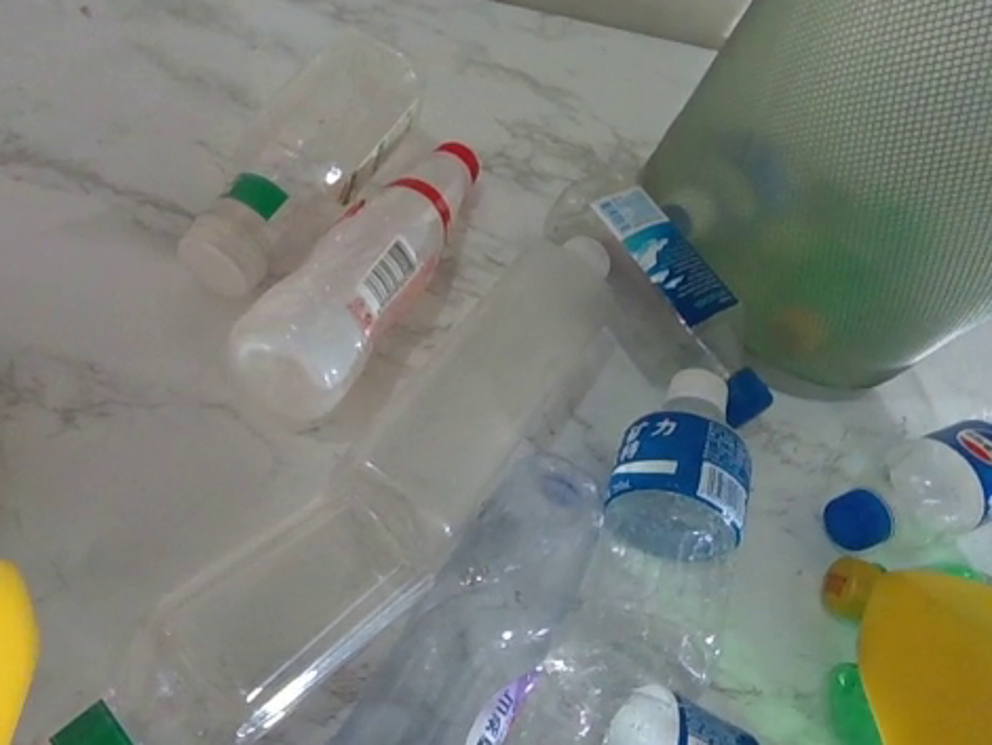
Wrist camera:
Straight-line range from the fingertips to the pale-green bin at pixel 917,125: 35.6 cm.
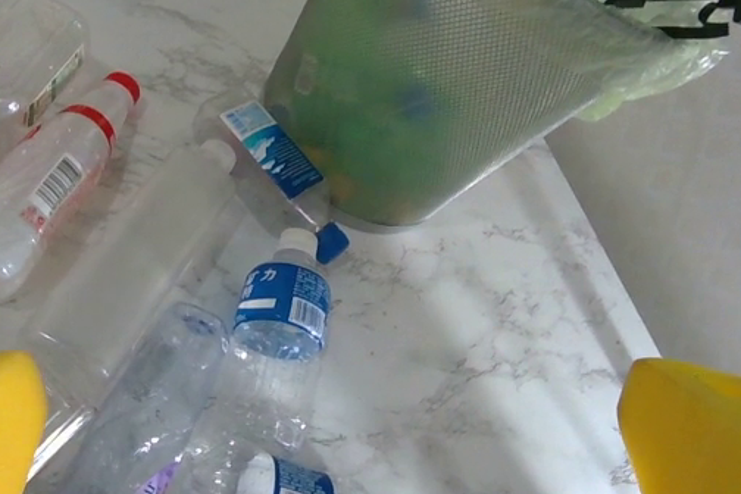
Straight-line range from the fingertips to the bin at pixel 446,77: 31.1 cm.
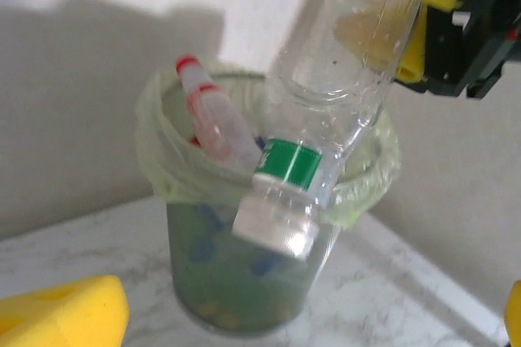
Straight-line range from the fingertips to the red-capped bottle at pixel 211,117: 33.5 cm.
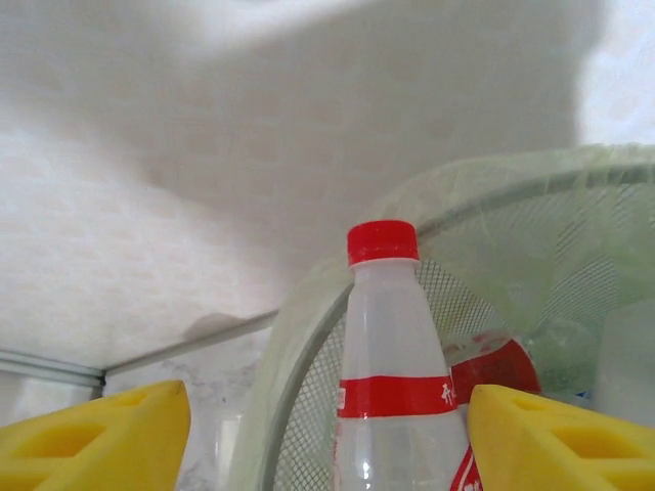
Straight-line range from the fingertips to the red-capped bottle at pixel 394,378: 5.5 cm.
